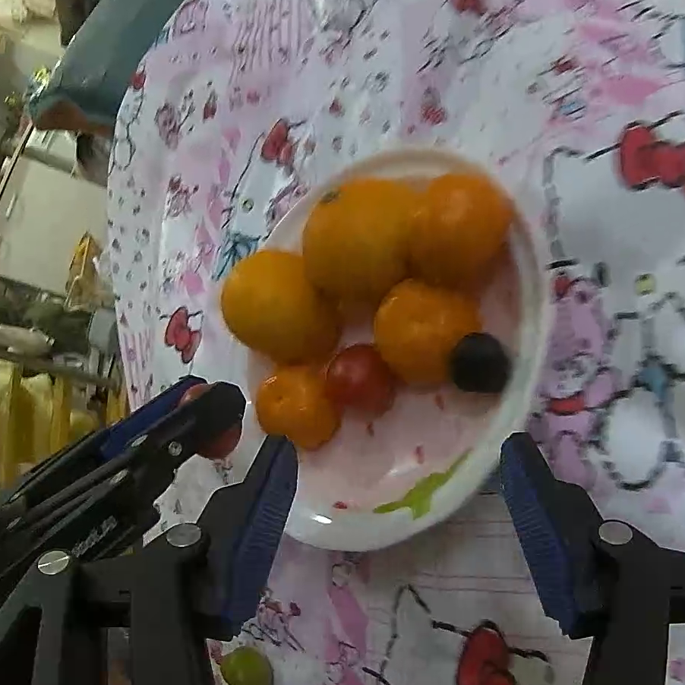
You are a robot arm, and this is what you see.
Q1. Scanning the photo from its right edge to its left, does the centre come after or before the dark blueberry?
A1. after

Q2. Cropping steadily from the left border, which object starts losing pixels first: the red tomato at (358, 374) or the dark blueberry?
A2. the red tomato

